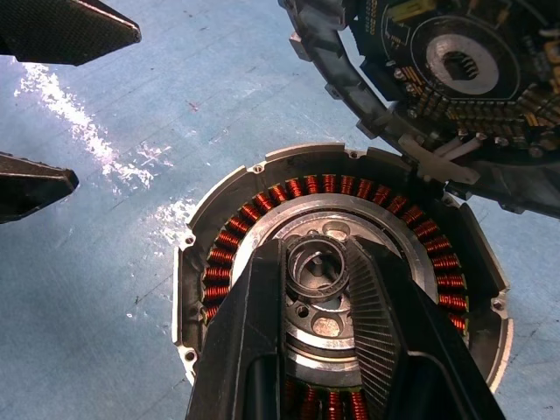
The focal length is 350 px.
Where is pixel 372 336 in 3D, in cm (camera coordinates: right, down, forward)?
(2.1, 2.8, 7.5)

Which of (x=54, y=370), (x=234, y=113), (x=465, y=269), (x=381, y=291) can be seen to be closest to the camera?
(x=381, y=291)

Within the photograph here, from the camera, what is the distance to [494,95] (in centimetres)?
7.1

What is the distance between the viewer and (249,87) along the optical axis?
7.53 inches

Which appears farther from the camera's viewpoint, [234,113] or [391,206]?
[234,113]

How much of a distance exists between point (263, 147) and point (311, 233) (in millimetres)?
74

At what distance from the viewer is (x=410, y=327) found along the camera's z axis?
6.4 centimetres

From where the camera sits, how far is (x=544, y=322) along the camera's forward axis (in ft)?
0.391

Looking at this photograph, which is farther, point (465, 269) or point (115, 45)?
point (115, 45)

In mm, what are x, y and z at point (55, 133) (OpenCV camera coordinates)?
(-120, -42, 186)

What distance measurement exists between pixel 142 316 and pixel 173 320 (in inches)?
1.90

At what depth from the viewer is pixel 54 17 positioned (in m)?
0.116

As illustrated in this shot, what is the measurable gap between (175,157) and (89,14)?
0.069 meters

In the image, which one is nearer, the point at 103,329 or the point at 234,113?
the point at 103,329

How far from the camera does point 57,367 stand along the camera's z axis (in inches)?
4.89

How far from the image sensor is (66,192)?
0.099 meters

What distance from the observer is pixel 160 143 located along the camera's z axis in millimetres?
176

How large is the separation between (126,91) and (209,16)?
0.264 feet

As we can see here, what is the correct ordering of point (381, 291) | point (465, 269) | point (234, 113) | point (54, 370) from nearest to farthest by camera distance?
point (381, 291) < point (465, 269) < point (54, 370) < point (234, 113)

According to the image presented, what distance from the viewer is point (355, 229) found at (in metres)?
0.110

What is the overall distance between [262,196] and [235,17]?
16.3 cm

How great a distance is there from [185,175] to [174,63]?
8.6 centimetres

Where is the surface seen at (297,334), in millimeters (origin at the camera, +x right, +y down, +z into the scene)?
(6, 34, 93)
